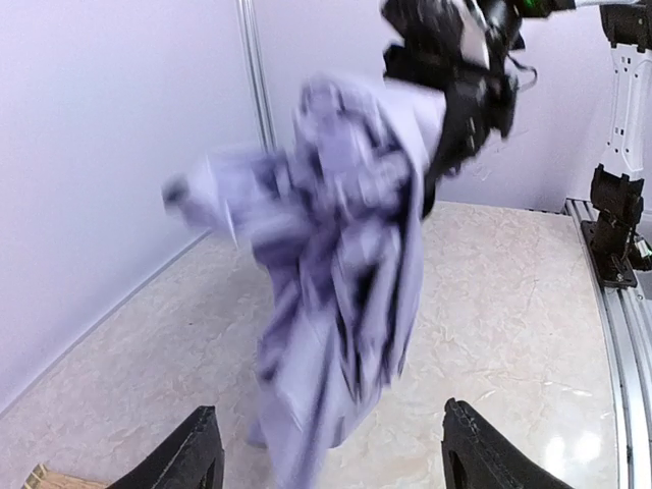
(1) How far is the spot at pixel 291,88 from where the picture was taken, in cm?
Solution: 82 centimeters, roughly.
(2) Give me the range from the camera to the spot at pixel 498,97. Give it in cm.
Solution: Looks like 21 centimeters.
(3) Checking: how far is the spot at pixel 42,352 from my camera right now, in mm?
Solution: Close to 422 millimeters.
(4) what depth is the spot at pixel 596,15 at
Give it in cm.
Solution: Around 45 centimeters.
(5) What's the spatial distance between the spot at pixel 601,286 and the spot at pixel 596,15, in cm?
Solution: Looks like 52 centimeters.
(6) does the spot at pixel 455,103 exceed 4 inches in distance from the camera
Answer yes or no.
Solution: Yes
